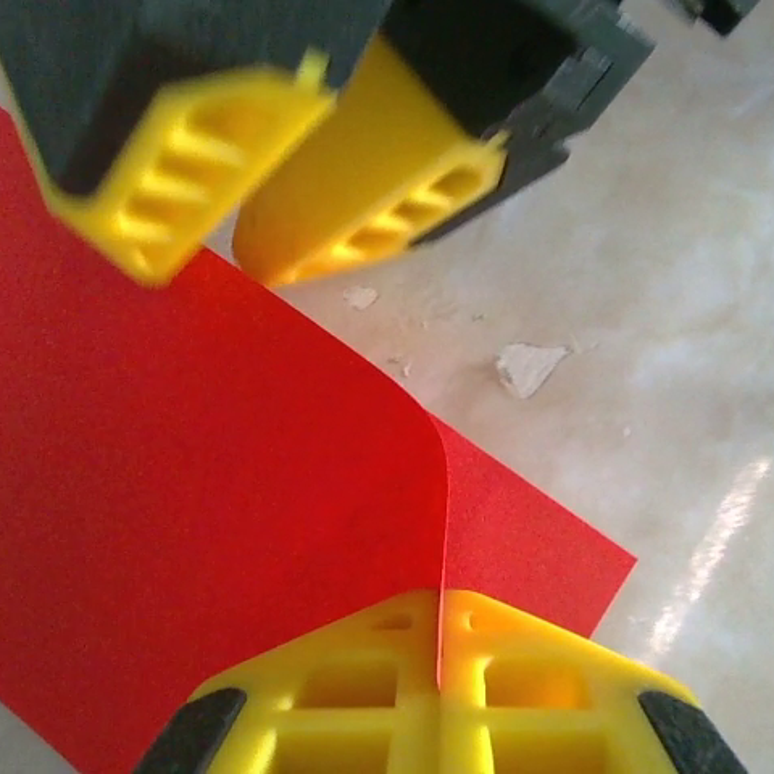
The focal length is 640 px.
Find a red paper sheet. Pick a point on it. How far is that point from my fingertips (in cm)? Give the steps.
Where the fingertips would meet: pixel (441, 624), depth ~ 9.4 cm
Red paper sheet: pixel (179, 482), depth ~ 13.6 cm
Ahead = object depth - fingertip depth = 13.6 - 9.4 = 4.2 cm
Right of the fingertips ~ -5.6 cm
Down from the fingertips ~ -1.5 cm
Straight-line distance = sqrt(ahead**2 + right**2 + down**2) = sqrt(4.2**2 + (-5.6)**2 + (-1.5)**2) = 7.2 cm
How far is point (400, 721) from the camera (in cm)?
5.9
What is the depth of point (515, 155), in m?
0.106
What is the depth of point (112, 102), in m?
0.068
